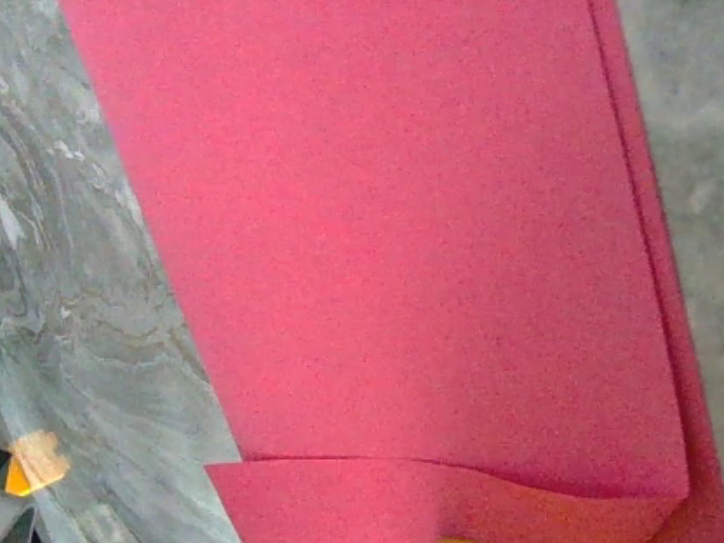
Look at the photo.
camera depth of pixel (449, 366) - 3.1 inches
camera depth of pixel (554, 486) - 2.8 inches
camera depth of pixel (563, 380) - 2.6 inches
camera depth of pixel (213, 96) - 3.9 inches
camera depth of pixel (47, 488) - 14.3 inches
camera depth of pixel (355, 80) - 2.9 inches
